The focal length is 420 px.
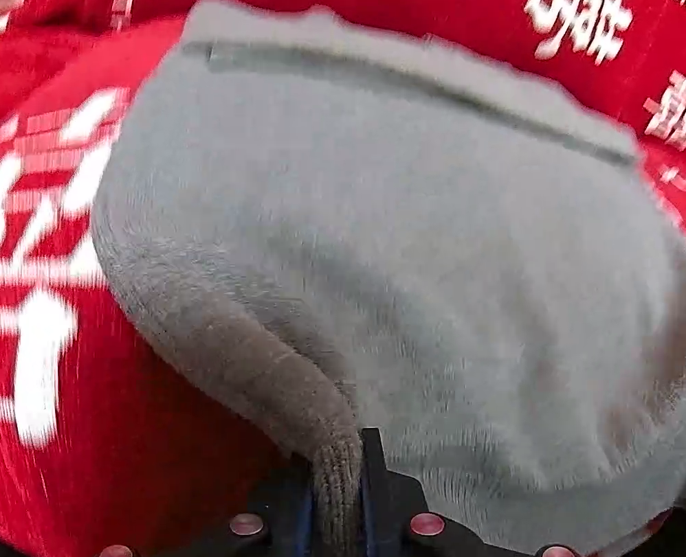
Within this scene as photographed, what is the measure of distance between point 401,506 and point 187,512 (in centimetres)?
8.2

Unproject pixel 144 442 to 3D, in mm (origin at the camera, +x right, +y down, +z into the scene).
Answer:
(-69, 55, 127)

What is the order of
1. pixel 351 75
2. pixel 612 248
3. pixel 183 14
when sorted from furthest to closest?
pixel 183 14 > pixel 351 75 > pixel 612 248

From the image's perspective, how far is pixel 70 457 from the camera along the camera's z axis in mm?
120

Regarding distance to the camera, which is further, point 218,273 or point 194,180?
point 194,180

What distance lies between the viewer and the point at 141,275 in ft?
0.443

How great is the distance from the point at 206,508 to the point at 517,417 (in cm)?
11.8

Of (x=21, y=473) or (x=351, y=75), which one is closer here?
(x=21, y=473)

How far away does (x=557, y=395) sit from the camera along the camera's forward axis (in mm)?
156

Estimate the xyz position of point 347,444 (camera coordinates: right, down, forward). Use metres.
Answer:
(0.001, 0.042, 0.102)

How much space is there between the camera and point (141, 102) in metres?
0.207

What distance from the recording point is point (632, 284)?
0.714 feet

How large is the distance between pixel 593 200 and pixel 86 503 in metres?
0.341

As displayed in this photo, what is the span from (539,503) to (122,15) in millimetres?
631

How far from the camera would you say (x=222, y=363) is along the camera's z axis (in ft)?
0.386

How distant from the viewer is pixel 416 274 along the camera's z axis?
0.176 meters

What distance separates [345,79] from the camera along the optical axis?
0.278 meters

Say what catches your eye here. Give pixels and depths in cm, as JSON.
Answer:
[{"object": "grey knit garment", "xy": [424, 276], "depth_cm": 17.7}]
